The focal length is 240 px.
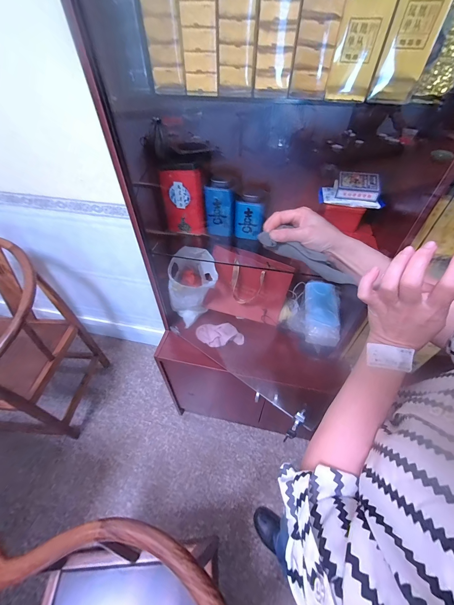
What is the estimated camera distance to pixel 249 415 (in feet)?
3.864

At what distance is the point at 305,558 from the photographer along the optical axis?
0.197 meters

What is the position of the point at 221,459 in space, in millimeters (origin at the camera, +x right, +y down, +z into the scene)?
(-25, 724, 1116)

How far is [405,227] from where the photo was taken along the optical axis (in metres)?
0.569

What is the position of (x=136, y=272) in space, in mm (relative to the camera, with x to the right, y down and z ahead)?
(-392, -129, 1054)

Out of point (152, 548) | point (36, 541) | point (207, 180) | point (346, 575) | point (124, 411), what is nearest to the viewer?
point (346, 575)

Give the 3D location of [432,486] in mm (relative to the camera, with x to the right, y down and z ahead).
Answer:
(147, 132, 174)

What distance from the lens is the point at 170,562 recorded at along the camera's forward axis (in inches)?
14.90

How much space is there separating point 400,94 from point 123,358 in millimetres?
1546

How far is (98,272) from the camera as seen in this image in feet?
3.684

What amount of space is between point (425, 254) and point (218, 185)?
1.693ft

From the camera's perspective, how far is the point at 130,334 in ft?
4.827

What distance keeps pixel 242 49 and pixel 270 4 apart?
0.059m

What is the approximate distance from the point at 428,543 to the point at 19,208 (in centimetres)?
131.0

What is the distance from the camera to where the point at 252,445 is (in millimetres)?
1151

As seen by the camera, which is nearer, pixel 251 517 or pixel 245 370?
pixel 251 517

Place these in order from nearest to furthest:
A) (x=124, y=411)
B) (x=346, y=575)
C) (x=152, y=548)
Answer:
(x=346, y=575), (x=152, y=548), (x=124, y=411)

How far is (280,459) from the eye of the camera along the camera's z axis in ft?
3.665

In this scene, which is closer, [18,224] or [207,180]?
[207,180]

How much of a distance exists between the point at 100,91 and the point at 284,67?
0.309m

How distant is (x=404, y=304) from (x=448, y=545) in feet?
0.635

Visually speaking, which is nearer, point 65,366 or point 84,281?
point 84,281

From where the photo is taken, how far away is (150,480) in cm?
104.8
